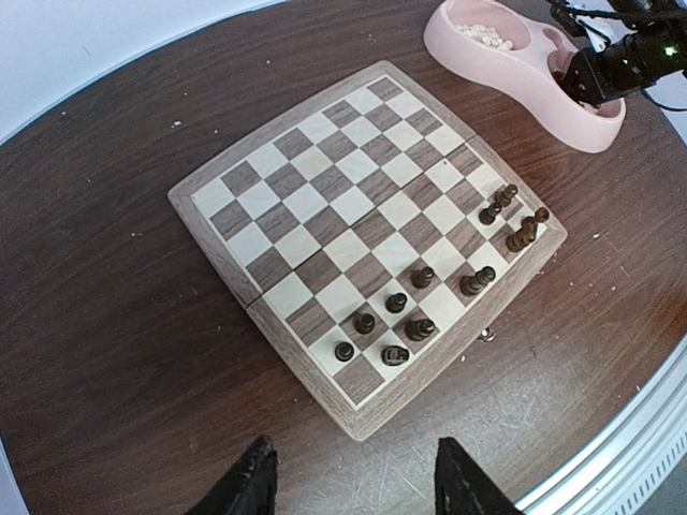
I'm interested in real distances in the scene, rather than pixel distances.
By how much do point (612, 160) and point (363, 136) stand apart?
1.143ft

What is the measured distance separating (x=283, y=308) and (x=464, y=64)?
367mm

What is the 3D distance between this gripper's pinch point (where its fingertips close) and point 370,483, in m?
0.225

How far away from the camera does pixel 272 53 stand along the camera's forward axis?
0.407m

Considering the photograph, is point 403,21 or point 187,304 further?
point 403,21

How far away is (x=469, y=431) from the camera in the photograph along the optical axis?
11.44 inches

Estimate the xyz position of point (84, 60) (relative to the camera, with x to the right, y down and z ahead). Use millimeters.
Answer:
(-399, -307, 372)

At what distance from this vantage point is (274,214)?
312 mm

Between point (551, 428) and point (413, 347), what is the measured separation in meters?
0.171

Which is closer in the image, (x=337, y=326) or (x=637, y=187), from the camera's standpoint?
(x=337, y=326)

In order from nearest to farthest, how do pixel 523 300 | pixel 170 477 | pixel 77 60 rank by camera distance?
pixel 170 477
pixel 523 300
pixel 77 60

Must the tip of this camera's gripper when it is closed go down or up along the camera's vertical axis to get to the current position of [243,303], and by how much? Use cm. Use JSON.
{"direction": "up", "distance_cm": 2.4}

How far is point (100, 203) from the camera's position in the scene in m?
0.334

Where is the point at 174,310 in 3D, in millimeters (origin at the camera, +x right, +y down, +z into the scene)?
(-166, 40, 307)

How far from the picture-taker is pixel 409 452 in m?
0.283

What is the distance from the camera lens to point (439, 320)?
0.294m

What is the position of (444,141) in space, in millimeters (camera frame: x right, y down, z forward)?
(93, -129, 345)

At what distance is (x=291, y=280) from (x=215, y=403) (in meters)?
0.130

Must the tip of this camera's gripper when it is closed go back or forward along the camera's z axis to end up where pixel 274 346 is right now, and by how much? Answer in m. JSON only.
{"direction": "forward", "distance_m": 0.187}

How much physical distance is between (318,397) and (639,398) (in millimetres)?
355

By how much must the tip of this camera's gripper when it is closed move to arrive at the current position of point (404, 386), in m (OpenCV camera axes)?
(0.040, 0.042, 0.184)

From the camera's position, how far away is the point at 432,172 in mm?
333

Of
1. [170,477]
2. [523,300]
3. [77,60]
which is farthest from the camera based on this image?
[77,60]

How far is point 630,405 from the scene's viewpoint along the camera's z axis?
0.300 meters

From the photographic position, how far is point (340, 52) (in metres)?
0.412

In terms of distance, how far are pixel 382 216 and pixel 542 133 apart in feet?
0.847

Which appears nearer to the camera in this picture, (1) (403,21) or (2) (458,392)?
(2) (458,392)
